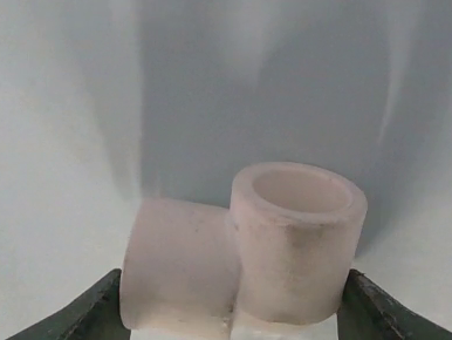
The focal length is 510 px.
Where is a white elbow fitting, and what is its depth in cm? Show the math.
Position in the image: (220, 264)
Endpoints: (131, 235), (351, 263)
Size in pixels = √((351 - 131)² + (263 - 235)²) = 222 px
Real size ≈ 5.5 cm
Distance = focal length × real size / size in pixels = 510 × 5.5 / 222 = 12.6 cm
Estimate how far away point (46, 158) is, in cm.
15.7
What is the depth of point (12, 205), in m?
0.17
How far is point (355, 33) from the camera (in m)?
0.12
